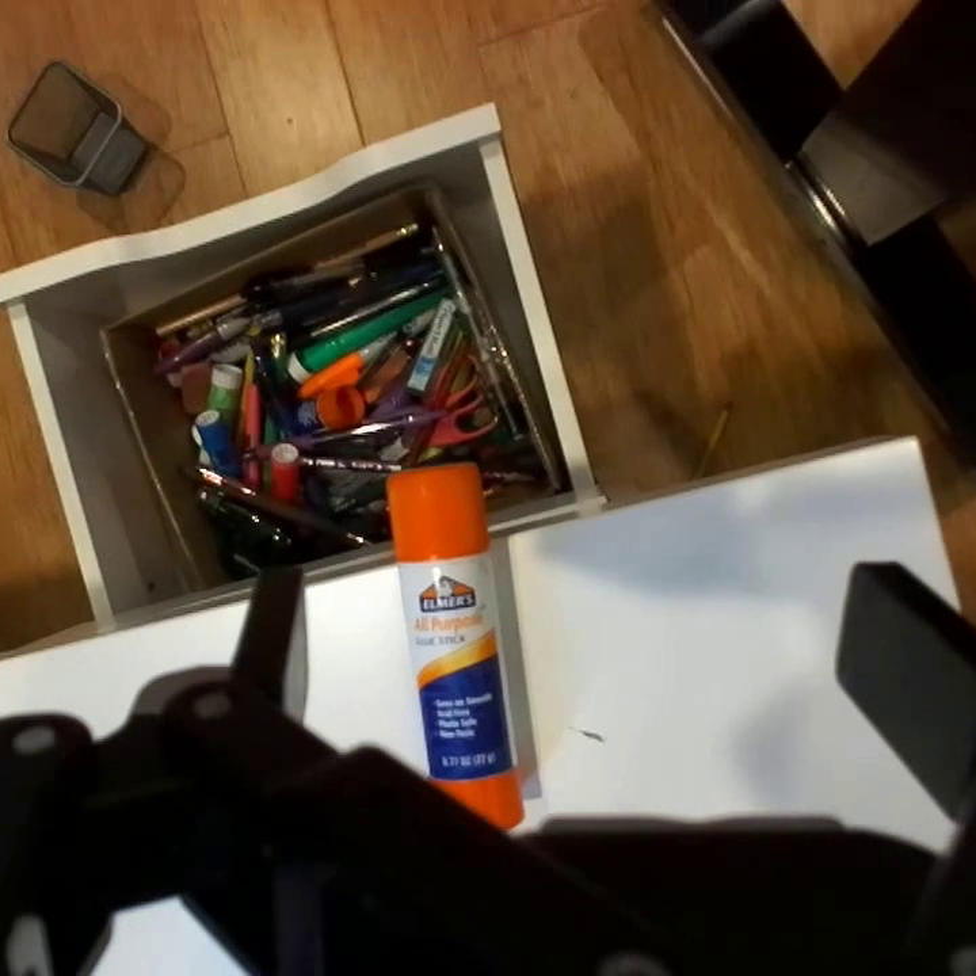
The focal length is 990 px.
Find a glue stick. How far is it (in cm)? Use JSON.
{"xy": [437, 513], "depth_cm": 27.5}
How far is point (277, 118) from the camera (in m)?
1.058
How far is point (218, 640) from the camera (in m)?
0.316
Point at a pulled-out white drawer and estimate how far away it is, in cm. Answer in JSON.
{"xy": [105, 279], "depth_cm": 61.3}
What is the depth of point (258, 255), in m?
0.616
